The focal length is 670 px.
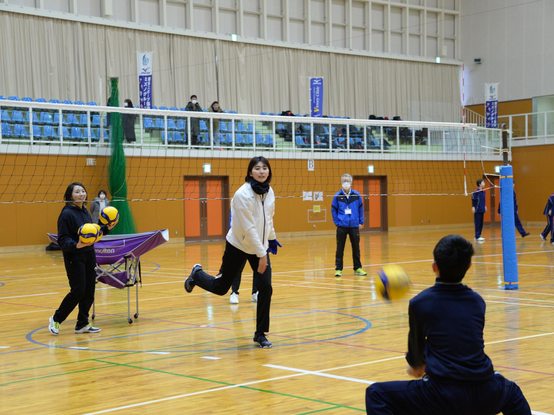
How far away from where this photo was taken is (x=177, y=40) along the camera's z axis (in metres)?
27.0

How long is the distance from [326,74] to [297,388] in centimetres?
2718

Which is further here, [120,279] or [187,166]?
[187,166]

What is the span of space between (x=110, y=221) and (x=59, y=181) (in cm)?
1419

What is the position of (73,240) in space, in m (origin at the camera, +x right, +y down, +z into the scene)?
(-2.04, 0.33, 6.75)

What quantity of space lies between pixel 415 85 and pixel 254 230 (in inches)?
1140

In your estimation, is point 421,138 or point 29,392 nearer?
point 29,392

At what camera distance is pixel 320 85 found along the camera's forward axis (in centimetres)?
2616

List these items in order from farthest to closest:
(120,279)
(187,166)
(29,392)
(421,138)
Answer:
(421,138), (187,166), (120,279), (29,392)

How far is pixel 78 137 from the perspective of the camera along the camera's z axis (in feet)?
67.5

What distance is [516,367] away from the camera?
16.8 feet

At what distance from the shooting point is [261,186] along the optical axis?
239 inches

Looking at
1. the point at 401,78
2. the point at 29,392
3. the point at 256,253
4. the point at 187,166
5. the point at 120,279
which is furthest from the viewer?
the point at 401,78

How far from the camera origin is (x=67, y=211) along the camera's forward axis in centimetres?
688

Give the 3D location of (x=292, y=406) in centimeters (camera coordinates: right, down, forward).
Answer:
(10, 125, 423)

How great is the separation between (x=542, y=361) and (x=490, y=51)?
30.4 m

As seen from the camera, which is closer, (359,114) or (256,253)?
(256,253)

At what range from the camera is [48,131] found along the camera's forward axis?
65.5ft

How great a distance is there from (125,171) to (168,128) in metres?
2.26

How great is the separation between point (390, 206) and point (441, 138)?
11.6ft

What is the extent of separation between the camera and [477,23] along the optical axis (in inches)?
1332

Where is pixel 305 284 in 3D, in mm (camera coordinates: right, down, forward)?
(462, 1255, 10895)

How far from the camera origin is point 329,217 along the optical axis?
26.9 meters
